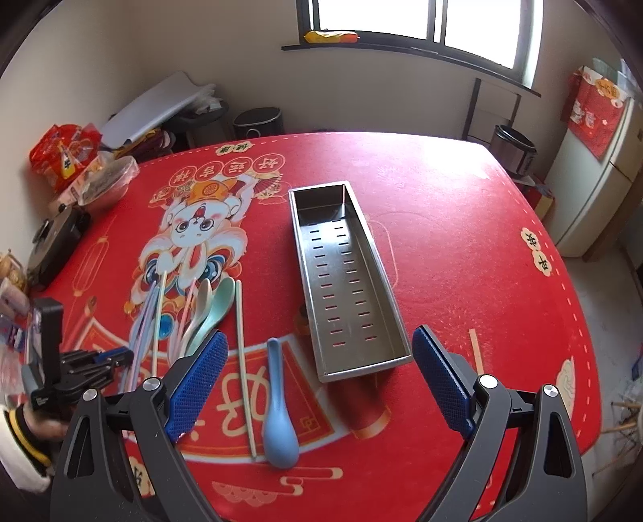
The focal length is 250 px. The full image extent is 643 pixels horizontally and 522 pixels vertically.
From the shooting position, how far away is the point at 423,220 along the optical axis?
38.0cm

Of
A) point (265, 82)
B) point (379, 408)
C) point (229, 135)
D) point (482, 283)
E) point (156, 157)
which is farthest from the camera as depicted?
point (229, 135)

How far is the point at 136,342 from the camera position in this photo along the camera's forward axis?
10.97 inches

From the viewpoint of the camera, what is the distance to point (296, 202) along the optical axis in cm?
39.1

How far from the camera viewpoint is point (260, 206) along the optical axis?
41.8 cm

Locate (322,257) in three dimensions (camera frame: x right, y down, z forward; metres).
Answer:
(0.007, -0.013, 0.345)

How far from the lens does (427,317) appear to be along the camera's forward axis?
0.939 feet

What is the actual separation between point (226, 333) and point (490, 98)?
166.8 cm

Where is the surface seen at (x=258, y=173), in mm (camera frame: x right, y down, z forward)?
(-121, -193, 478)

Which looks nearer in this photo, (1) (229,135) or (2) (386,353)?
(2) (386,353)

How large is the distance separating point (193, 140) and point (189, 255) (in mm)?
978

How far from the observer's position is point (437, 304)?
29.5 centimetres

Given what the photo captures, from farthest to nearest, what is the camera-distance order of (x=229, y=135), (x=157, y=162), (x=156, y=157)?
(x=229, y=135) > (x=156, y=157) > (x=157, y=162)

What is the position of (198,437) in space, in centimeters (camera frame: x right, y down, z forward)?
(-13.6, 19.6, 21.2)

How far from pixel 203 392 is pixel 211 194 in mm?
441

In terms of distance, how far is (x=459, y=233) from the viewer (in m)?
0.36

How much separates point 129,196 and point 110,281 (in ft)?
0.92

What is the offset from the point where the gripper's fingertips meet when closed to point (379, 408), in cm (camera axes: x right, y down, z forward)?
(6.6, 11.6, 10.0)

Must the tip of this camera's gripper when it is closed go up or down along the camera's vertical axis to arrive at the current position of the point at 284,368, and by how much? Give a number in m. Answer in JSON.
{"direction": "down", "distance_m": 0.077}

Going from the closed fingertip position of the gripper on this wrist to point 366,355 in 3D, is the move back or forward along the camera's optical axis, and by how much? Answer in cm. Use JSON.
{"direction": "forward", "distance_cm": 13.5}

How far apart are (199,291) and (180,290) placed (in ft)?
0.15

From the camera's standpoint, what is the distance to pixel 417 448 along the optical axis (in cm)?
19.7

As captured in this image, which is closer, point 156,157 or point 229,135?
point 156,157

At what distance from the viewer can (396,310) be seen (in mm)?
253

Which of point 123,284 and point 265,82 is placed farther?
point 265,82

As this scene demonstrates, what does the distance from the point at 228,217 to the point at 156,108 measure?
34.90 inches

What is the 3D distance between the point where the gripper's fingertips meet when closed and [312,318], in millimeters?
125
